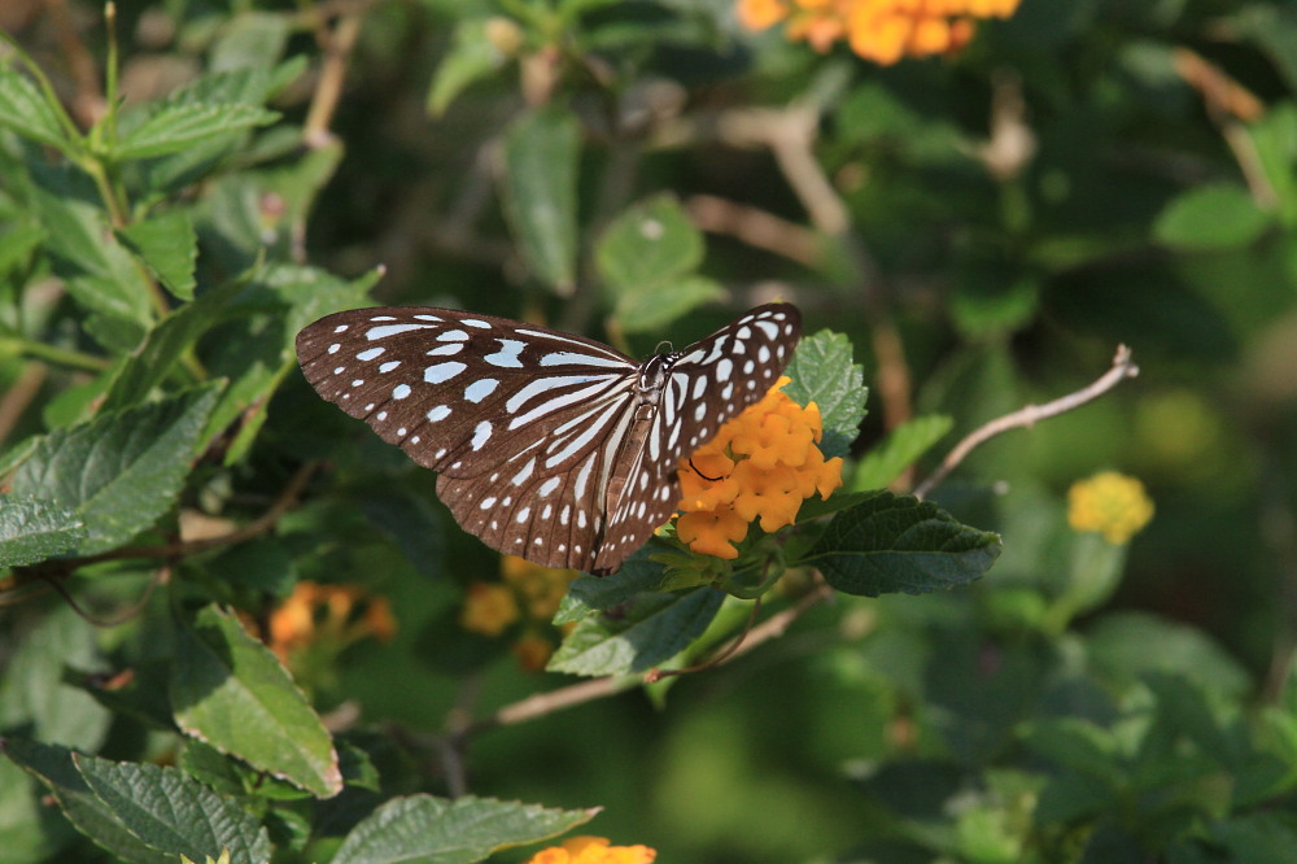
Which one is farther, camera-wise: the dry stick at (838, 225) or the thin branch at (633, 680)?
the dry stick
Is the butterfly less than 60 centimeters out from the lens?
yes
In terms of depth, which comes first from the camera: the spot at (191, 417) or the spot at (647, 738)?
the spot at (191, 417)
Depth to the green leaf at (118, 467), please. I need it in cm.
approximately 28.2 centimeters
How far do you reckon the green leaf at (118, 467) is from the yellow flower cluster at (754, 474)? I need it in cm.
approximately 10.1 centimeters
